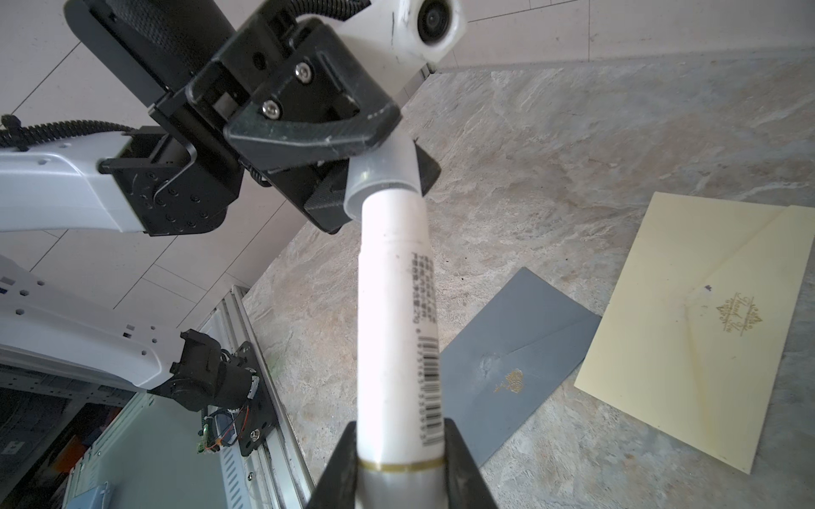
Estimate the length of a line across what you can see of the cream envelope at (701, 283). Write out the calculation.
Physical span ≈ 22.1 cm
Opposite edges: (662, 430), (724, 200)
Apparent span = sqrt((724 - 662)^2 + (430 - 200)^2) = 238 px
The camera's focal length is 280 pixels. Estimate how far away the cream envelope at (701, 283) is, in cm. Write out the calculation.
Depth = focal length * physical span / apparent span = 280 * 22.1 / 238 = 26.0 cm
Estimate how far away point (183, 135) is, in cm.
18.1
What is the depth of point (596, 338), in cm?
27.9
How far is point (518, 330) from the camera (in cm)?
32.2
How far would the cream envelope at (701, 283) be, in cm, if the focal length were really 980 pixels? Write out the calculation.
Depth = focal length * physical span / apparent span = 980 * 22.1 / 238 = 91.0 cm
